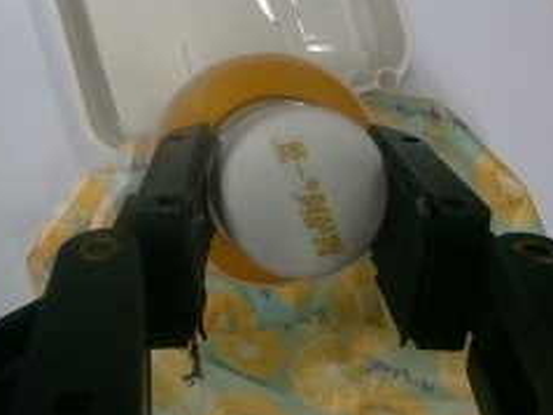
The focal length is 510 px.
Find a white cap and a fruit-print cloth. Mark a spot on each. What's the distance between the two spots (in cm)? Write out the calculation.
White cap: pixel (297, 185), depth ≈ 9.1 cm
Fruit-print cloth: pixel (304, 360), depth ≈ 28.0 cm
Difference across the image ≈ 11.5 cm
Depth difference = 28.0 − 9.1 = 18.9 cm
Total distance = √(difference across the image² + depth difference²) = √(11.5² + 18.9²) = 22.1 cm
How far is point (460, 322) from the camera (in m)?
0.080
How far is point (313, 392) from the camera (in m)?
0.272
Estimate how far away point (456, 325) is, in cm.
8.1
